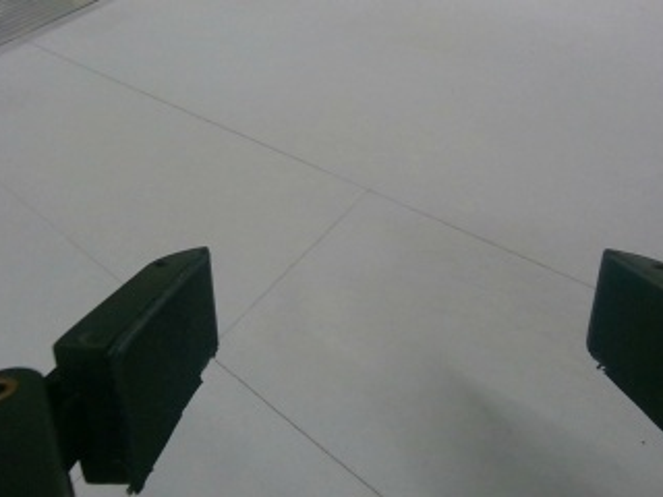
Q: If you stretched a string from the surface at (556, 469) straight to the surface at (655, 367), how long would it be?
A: 55 mm
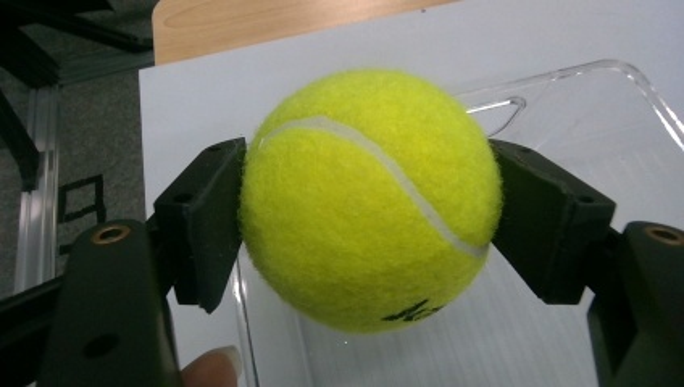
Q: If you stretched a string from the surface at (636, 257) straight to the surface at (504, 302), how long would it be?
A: 120 mm
